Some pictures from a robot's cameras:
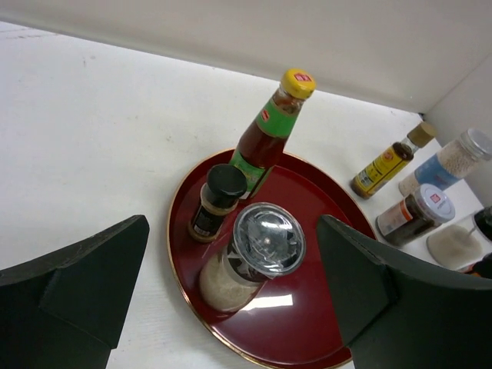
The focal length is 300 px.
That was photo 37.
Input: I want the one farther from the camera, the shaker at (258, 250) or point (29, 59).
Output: point (29, 59)
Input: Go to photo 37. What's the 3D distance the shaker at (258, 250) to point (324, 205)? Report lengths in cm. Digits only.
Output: 27.3
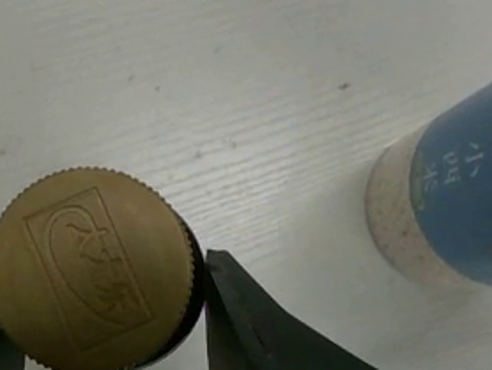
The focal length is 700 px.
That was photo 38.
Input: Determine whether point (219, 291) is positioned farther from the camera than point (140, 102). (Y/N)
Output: N
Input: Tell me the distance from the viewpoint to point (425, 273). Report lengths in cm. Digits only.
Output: 24.2
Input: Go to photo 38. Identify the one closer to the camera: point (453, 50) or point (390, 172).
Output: point (390, 172)
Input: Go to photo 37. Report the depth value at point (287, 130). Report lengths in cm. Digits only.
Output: 31.5
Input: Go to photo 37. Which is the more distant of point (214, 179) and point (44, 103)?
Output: point (44, 103)
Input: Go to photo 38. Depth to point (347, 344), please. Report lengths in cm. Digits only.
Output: 25.1
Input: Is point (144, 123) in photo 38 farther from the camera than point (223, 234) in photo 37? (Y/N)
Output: N
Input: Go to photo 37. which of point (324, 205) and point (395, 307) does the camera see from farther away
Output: point (324, 205)
